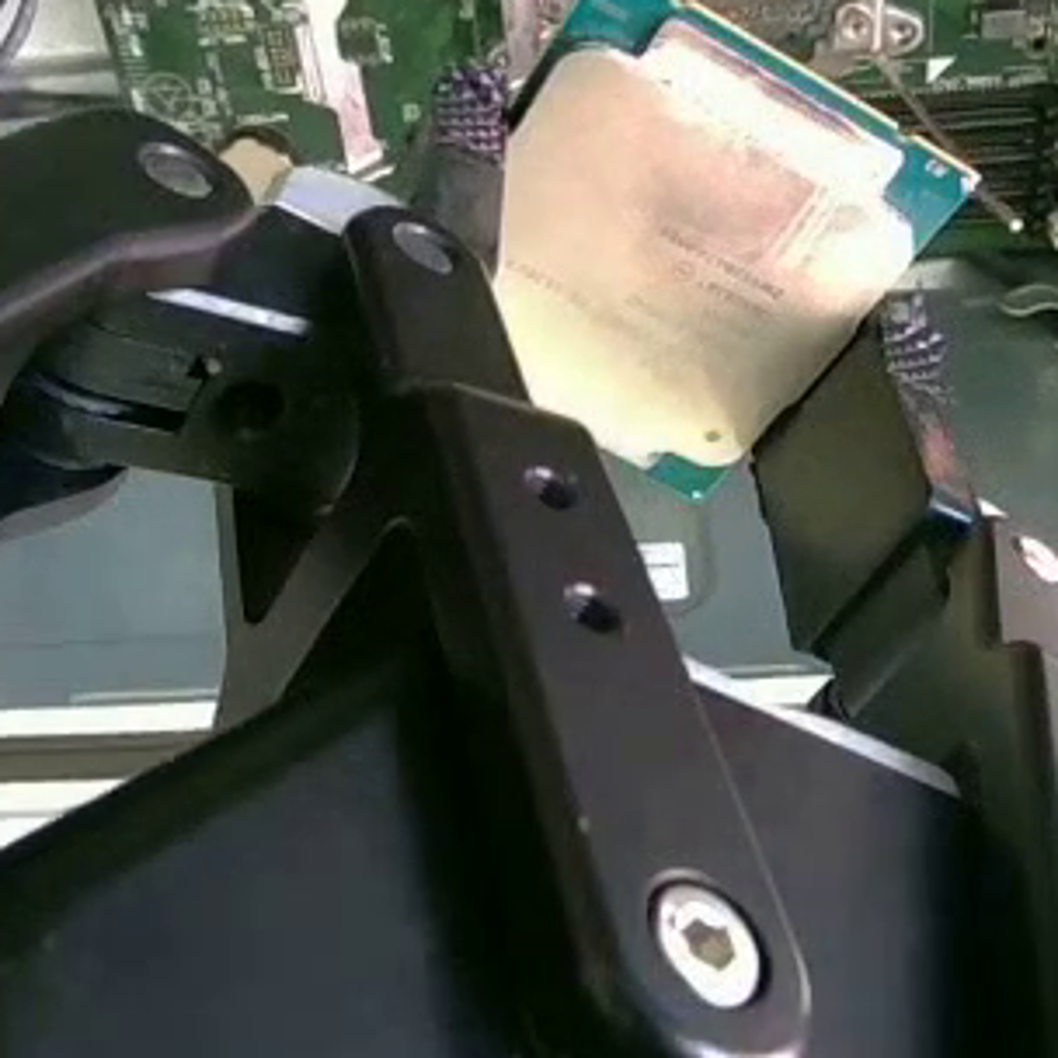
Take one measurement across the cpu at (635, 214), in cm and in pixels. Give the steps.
Actual size ≈ 4.2 cm
Endpoints: (506, 136), (843, 340)
Apparent size = √((843 − 506)² + (340 − 136)²) = 394 px
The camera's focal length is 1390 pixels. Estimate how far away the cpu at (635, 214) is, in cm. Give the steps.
Distance = focal length × actual size / apparent size = 1390 × 4.2 / 394 = 14.8 cm
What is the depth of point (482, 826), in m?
0.069
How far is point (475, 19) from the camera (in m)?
0.327
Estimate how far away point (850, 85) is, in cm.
33.4
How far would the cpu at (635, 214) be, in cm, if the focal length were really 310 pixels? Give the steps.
Distance = focal length × actual size / apparent size = 310 × 4.2 / 394 = 3.3 cm
